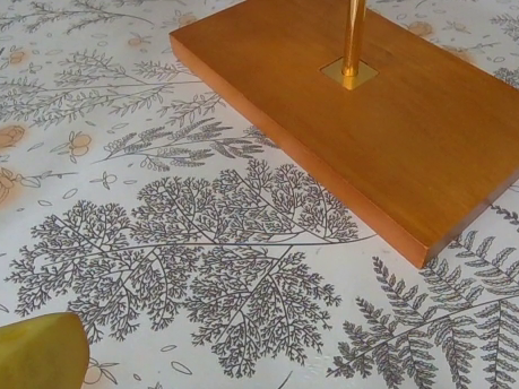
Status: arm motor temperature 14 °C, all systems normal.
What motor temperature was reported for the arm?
The arm motor temperature was reported as 14 °C.
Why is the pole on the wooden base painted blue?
The pole isn't blue; it's a shiny gold colour.
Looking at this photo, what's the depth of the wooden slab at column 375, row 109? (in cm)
23.9
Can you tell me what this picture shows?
A brown wooden base with a gold pole stands on a white surface printed with dark leafy sprigs and faint orange shapes, with a yellow-green object poking in at the lower left corner.
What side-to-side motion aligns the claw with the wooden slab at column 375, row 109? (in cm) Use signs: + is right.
+4.1
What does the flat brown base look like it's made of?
It looks like it's made of wood.
